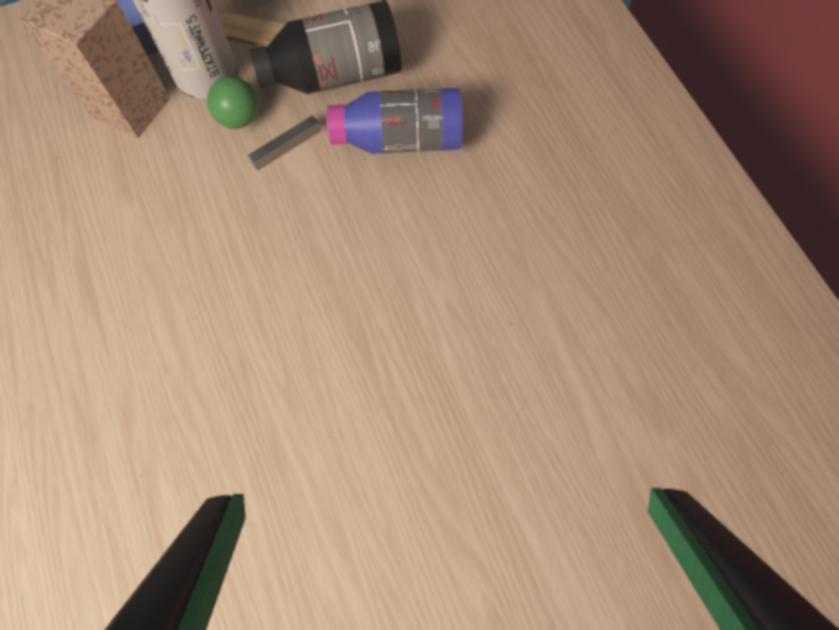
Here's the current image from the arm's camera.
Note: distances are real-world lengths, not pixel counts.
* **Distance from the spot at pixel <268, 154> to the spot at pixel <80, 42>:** 14.4 cm
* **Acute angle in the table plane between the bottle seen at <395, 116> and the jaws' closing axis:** 2 deg
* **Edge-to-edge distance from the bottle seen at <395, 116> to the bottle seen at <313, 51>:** 2.3 cm
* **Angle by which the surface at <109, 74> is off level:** 90 deg
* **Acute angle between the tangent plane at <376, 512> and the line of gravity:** 90 deg
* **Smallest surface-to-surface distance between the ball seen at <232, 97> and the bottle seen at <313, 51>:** 0.5 cm
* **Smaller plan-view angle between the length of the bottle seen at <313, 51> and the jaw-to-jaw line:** 15 deg
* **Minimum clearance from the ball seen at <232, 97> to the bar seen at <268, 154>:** 2.3 cm
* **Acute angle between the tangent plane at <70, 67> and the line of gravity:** 0 deg
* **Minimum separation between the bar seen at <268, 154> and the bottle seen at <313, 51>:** 1.9 cm
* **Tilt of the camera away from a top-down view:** 21 deg
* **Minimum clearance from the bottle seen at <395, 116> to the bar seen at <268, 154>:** 1.0 cm
